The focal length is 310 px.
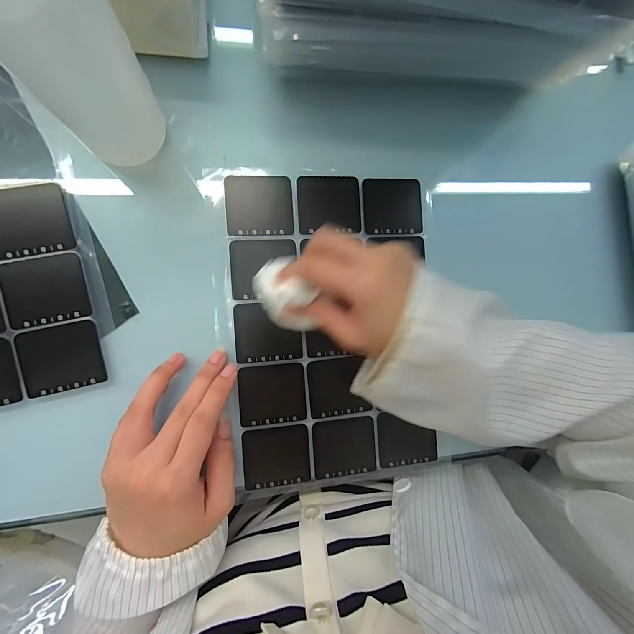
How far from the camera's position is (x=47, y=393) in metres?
0.236

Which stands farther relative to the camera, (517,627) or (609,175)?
(609,175)

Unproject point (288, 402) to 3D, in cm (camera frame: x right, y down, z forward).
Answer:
(-2.4, 7.3, 26.7)

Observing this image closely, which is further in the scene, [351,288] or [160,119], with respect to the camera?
[160,119]

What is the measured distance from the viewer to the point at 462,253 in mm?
453

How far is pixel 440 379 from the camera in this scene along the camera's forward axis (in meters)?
0.214

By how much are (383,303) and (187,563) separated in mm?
228

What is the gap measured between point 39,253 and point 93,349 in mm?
82

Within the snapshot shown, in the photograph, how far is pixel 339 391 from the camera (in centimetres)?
27.5

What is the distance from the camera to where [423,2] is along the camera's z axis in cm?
19.9

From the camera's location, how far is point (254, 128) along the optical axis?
0.295 metres

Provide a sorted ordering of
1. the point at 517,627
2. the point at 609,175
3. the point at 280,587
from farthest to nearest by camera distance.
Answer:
1. the point at 609,175
2. the point at 280,587
3. the point at 517,627

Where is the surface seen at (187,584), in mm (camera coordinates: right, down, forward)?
(-90, 188, 218)

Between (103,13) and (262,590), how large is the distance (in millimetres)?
366

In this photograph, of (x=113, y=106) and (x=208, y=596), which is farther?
(x=208, y=596)

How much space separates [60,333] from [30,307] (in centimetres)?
2.7

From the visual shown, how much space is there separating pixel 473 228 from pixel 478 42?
23.6 cm

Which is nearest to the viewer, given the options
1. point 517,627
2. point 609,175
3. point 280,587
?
point 517,627

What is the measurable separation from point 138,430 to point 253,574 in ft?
0.475

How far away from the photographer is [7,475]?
24.4cm

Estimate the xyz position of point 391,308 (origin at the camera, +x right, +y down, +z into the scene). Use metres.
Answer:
(0.049, -0.006, 0.204)

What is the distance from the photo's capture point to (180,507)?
0.684ft

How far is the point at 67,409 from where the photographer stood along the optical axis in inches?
9.69
